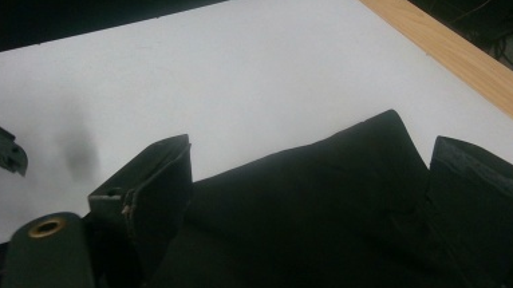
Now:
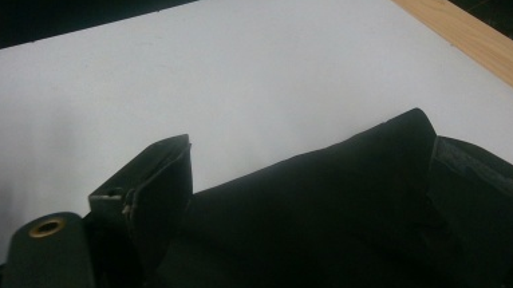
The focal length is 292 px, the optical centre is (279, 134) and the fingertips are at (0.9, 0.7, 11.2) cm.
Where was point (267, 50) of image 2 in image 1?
[260, 55]
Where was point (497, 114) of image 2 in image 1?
[464, 116]
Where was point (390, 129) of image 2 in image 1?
[368, 127]
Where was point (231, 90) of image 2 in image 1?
[226, 91]
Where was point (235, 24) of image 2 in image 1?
[230, 31]
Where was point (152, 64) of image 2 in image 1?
[152, 67]
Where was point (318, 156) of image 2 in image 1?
[304, 151]
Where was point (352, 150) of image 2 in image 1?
[335, 146]
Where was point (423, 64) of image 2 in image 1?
[400, 71]
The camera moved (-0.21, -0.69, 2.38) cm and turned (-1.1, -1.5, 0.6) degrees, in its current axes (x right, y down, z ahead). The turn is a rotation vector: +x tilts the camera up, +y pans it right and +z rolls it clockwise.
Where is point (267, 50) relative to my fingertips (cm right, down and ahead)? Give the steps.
Match in image 1: (260, 55)
Lens distortion: small
Without the rotation = (260, 55) rotated by (1.1, 1.5, -0.6) degrees = (267, 49)
Parallax in y = 49 - 50 = -1 px, too small to triangulate
Depth by eye ≈ 28.7 cm
Right of the camera = (x - centre x) · depth / focal length = (267 - 279) · 28.7 / 292 = -1.2 cm
Down from the camera = (y - centre y) · depth / focal length = (50 - 134) · 28.7 / 292 = -8.3 cm
From the fingertips = (right, down, depth) - fingertips = (-1.2, -8.3, 28.7) - (0.9, 0.7, 11.2) = (-2.1, -9.0, 17.5) cm
Would closing now pinch that exact spot? no
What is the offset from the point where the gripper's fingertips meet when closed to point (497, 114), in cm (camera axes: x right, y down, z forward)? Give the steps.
Match in image 1: (464, 116)
Lens distortion: small
Without the rotation = (464, 116) rotated by (1.1, 1.5, -0.6) degrees = (475, 108)
Parallax in x = 475 - 497 = -22 px
Pixels from centre = 475 - 279 = 196 px
Depth = (focal length · move right - pixels from centre · move ahead) / parallax = (292 · (-0.21) - 196 · 2.38) / (-22) = (-61.32 - 466.48) / (-22) = -527.8 / (-22) = 24.0 cm
Right of the camera ≈ 18.1 cm
Down from the camera ≈ -1.7 cm
From the fingertips = (right, down, depth) - fingertips = (18.1, -1.7, 24.0) - (0.9, 0.7, 11.2) = (17.2, -2.4, 12.8) cm
Would closing now pinch that exact spot? no
